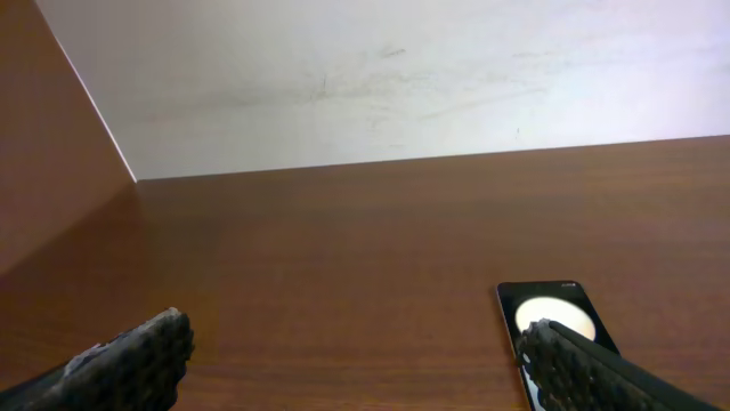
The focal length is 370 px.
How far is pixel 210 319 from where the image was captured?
360mm

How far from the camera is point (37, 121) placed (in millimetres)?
553

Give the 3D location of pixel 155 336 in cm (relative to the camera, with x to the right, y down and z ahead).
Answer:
(-4.7, 2.9, 8.2)

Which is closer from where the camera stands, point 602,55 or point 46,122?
point 602,55

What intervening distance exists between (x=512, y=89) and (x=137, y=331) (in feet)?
1.899

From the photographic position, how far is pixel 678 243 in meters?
0.358

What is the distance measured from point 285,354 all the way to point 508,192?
0.341 metres

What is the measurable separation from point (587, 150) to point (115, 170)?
0.807 m

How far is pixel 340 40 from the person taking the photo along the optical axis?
0.546 metres

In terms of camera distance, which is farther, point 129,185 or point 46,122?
point 129,185

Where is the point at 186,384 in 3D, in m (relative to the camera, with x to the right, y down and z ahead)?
(-0.145, 0.144, 0.298)

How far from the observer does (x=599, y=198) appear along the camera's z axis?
17.53 inches

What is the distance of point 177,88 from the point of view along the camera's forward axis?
61.3 cm

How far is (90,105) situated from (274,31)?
0.365 metres

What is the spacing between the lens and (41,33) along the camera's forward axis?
57.3cm

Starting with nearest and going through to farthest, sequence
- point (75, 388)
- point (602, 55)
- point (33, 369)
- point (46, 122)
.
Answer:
point (75, 388) → point (33, 369) → point (602, 55) → point (46, 122)

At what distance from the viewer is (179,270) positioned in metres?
0.439
